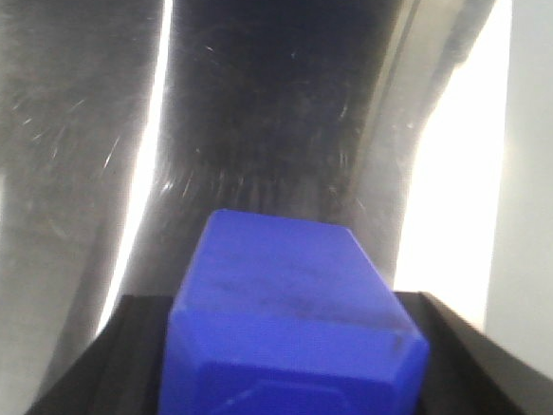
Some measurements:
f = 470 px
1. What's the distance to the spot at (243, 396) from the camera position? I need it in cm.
About 6.9 centimeters from the camera.
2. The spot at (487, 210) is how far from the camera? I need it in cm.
About 27.7 centimeters.
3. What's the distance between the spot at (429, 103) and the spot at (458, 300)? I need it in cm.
About 12.0 centimeters apart.
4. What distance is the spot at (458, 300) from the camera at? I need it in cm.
Estimated at 26.1 centimeters.
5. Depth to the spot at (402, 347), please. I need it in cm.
Maybe 7.3 centimeters.
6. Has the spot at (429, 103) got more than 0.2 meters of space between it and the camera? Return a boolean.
true
